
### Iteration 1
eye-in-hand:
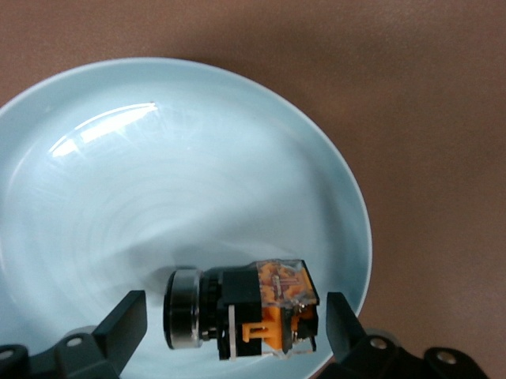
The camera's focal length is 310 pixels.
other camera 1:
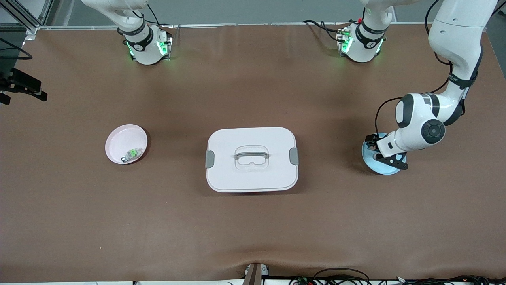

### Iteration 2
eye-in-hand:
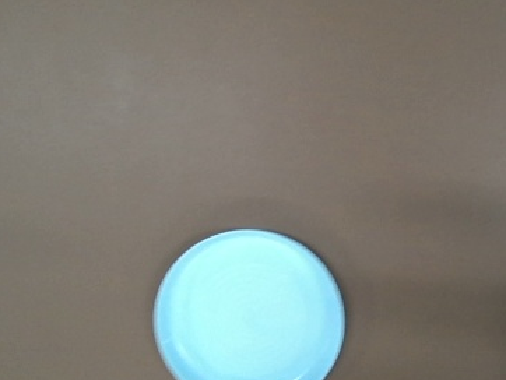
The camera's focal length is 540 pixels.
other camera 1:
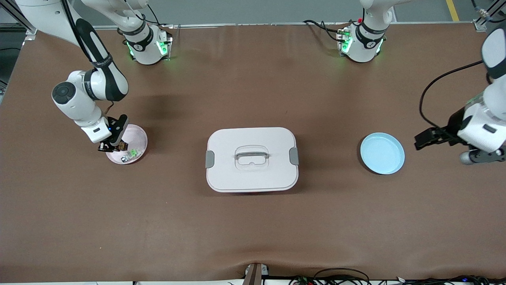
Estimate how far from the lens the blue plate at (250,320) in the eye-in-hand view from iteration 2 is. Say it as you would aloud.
five hundred forty-three millimetres
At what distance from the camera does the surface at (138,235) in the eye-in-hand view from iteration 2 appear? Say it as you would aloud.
five hundred fifty-seven millimetres
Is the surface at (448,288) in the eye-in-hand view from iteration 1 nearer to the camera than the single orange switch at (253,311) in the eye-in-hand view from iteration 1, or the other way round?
the single orange switch at (253,311) in the eye-in-hand view from iteration 1
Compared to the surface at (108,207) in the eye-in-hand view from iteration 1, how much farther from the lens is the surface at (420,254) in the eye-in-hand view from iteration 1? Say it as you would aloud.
twenty-two millimetres
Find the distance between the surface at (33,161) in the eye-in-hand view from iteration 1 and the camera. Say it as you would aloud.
one hundred thirty millimetres
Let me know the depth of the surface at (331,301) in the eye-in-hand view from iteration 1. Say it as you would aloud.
one hundred forty-one millimetres
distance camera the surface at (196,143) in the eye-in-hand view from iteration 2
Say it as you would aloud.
five hundred forty-four millimetres
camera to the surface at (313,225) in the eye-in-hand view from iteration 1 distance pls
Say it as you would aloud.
one hundred forty-six millimetres
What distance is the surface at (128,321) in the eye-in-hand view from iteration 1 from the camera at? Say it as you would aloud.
one hundred thirty-one millimetres
